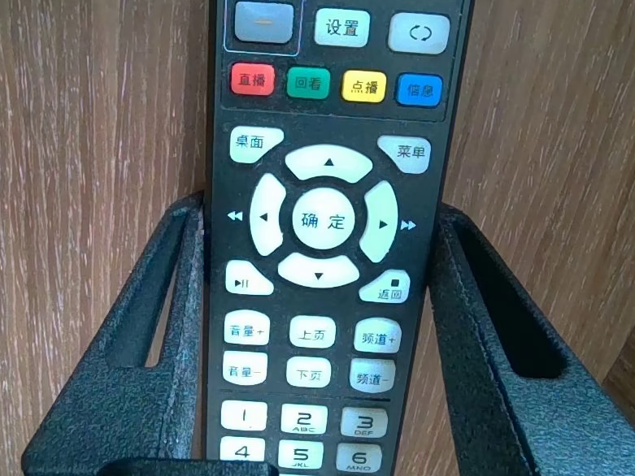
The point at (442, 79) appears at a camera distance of ten centimetres.
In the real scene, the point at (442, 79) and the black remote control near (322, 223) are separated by three centimetres, point to point.
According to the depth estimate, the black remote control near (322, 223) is ten centimetres from the camera.
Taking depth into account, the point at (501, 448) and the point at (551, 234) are eight centimetres apart.
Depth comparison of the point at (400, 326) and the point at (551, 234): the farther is the point at (551, 234).
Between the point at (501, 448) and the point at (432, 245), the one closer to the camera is the point at (501, 448).
